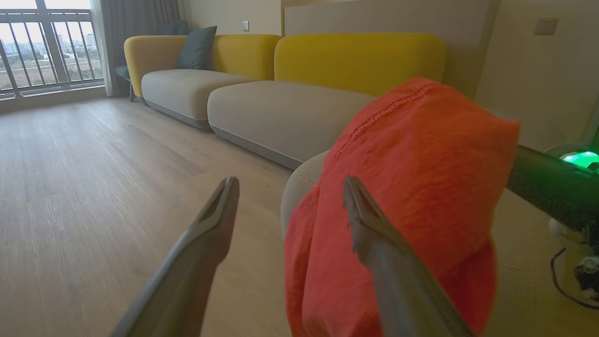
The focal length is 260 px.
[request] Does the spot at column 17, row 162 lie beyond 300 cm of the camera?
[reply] No
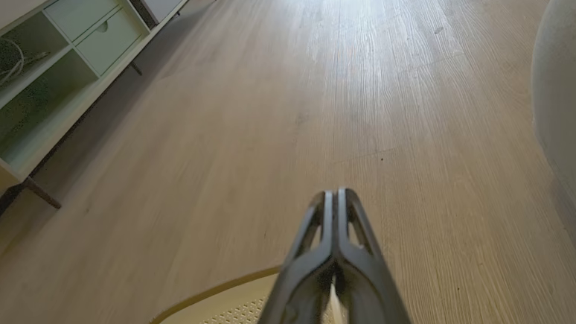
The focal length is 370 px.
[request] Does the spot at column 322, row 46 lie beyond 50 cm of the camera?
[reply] Yes
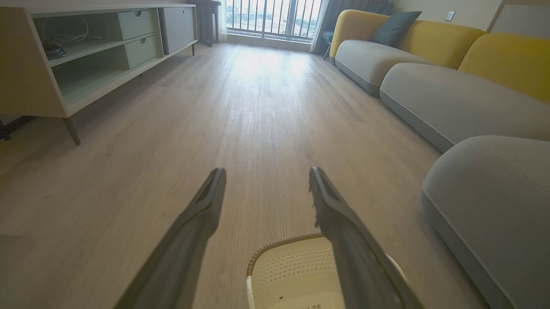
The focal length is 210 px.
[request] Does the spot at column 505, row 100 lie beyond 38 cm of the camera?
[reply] Yes
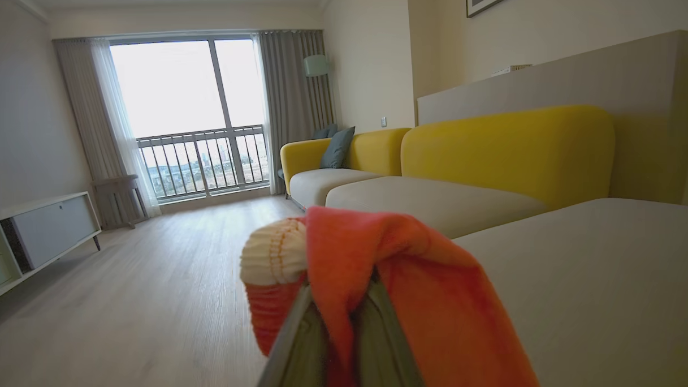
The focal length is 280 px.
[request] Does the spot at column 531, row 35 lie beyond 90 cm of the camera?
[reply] Yes
